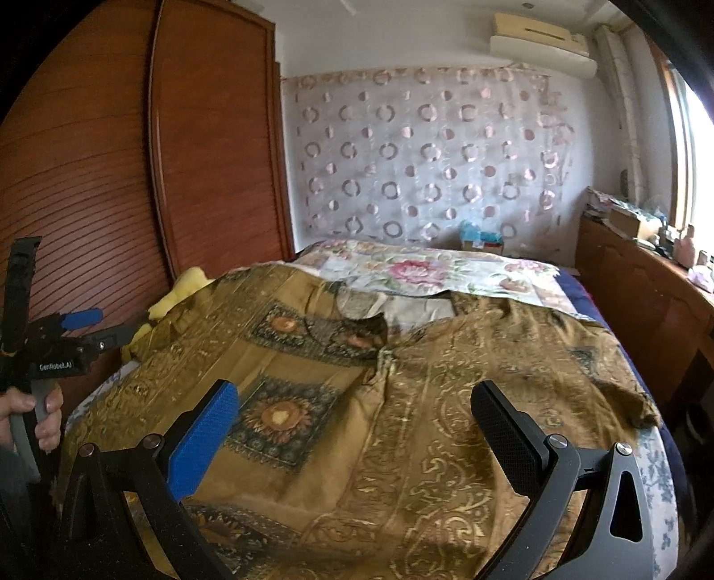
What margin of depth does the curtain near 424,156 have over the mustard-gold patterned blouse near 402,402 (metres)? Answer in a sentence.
In this image, the curtain near 424,156 is behind the mustard-gold patterned blouse near 402,402 by roughly 1.503 m.
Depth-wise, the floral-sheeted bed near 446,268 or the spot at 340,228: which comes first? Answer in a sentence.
The floral-sheeted bed near 446,268 and the spot at 340,228 differ in depth, and the closer of them is the floral-sheeted bed near 446,268.
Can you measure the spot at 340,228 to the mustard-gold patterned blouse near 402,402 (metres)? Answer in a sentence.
Measured point to point, the spot at 340,228 and the mustard-gold patterned blouse near 402,402 are 2.091 m apart.
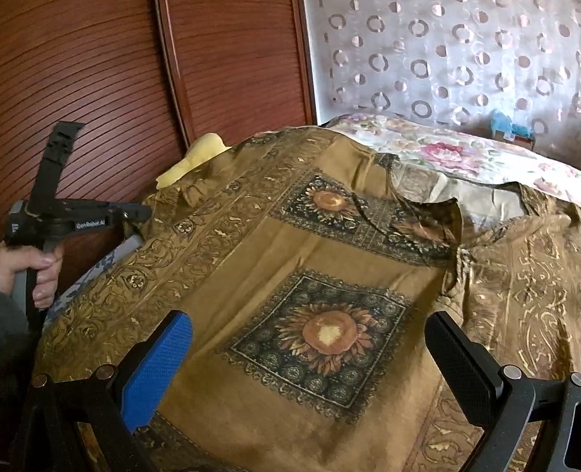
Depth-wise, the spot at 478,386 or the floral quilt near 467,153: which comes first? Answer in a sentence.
The spot at 478,386 and the floral quilt near 467,153 differ in depth, and the closer of them is the spot at 478,386.
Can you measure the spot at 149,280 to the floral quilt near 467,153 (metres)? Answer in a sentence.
Measured point to point, the spot at 149,280 and the floral quilt near 467,153 are 1.180 m apart.
